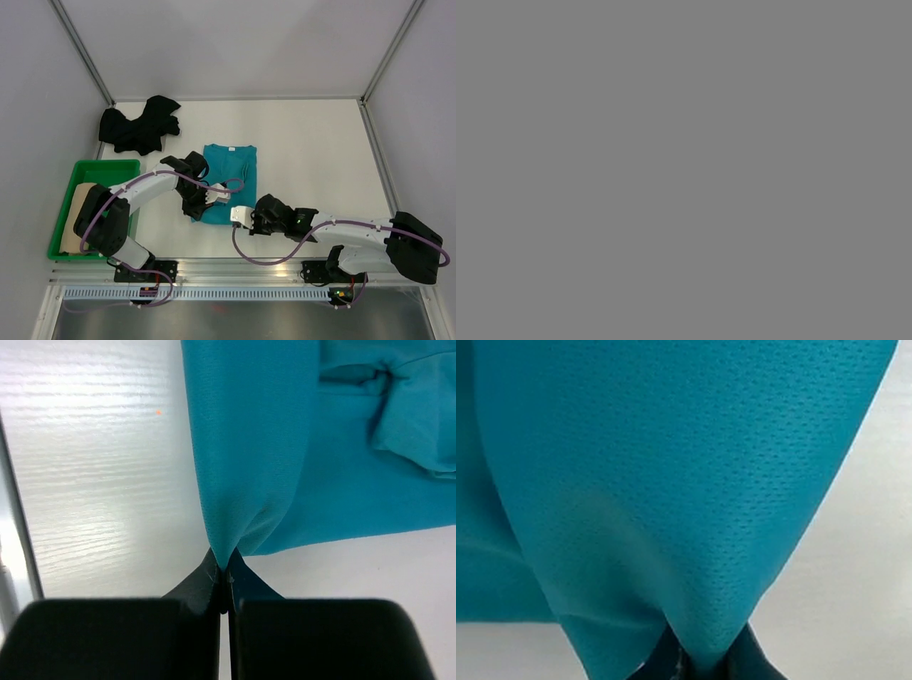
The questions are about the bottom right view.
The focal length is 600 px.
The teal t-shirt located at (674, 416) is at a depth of 11 cm.
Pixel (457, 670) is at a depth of 19 cm.
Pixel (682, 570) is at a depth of 11 cm.
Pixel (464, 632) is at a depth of 18 cm.
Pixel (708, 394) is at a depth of 11 cm.
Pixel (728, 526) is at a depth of 11 cm.
